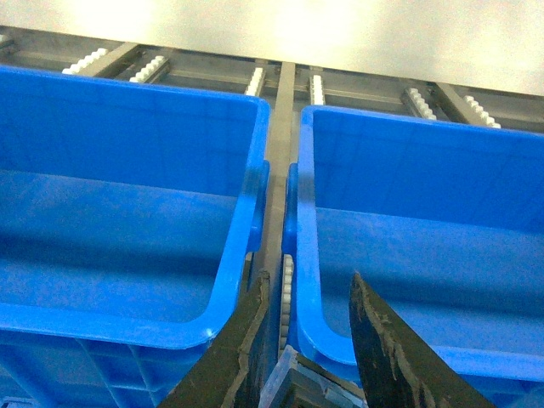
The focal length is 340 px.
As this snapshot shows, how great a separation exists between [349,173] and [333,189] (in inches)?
1.37

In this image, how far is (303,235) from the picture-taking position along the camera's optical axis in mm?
255

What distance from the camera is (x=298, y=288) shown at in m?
0.216

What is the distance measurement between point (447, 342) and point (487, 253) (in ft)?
0.570

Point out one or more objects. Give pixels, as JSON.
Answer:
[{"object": "grey block", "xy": [297, 383]}]

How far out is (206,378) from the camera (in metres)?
0.064

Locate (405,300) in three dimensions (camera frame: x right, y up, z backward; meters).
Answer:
(0.157, -0.106, -0.426)

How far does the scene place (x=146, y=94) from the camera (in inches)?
16.34

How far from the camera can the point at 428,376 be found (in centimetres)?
6.5

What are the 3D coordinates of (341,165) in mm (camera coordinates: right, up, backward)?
(86, 67, -467)

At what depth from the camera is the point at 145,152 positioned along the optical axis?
1.550 ft

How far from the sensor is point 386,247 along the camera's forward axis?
1.581 feet

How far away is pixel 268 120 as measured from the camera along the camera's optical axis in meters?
0.382

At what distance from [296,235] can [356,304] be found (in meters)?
0.184

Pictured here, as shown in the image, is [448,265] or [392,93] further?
[392,93]

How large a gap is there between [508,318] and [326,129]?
0.323 meters

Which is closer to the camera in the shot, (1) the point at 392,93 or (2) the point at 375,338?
(2) the point at 375,338

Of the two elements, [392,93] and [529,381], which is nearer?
[529,381]
